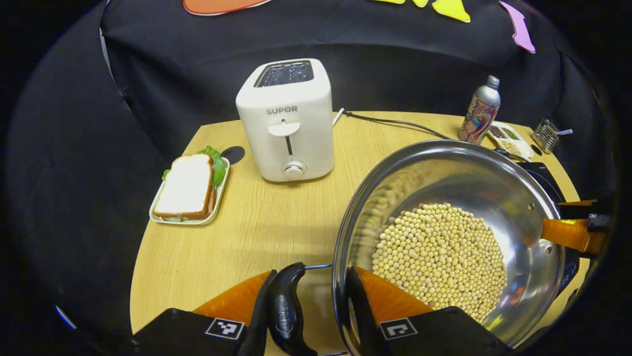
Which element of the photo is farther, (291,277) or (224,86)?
(224,86)

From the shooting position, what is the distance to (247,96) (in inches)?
8.30

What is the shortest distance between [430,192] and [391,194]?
60 mm

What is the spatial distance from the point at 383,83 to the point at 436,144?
0.395m

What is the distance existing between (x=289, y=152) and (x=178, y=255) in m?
0.230

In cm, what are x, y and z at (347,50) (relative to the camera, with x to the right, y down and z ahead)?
(7.3, -34.5, 40.5)

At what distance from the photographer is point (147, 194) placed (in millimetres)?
471

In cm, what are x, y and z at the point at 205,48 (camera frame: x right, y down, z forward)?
(-25.7, -34.4, 34.1)

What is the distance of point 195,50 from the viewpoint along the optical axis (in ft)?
1.104

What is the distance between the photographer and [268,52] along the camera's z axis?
391mm

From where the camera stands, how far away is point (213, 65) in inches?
15.02

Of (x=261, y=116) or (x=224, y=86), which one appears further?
(x=224, y=86)

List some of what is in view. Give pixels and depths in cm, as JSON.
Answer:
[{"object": "sandwich", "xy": [188, 184], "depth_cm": 27.2}, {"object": "wooden table", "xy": [256, 233], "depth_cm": 25.5}, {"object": "white toaster", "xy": [287, 120], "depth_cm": 22.0}]

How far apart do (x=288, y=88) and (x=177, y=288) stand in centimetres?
32.0

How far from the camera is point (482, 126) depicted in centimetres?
29.8

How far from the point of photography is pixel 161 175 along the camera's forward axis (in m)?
0.518

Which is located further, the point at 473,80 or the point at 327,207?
the point at 473,80

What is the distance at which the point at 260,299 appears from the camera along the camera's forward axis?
0.309 feet
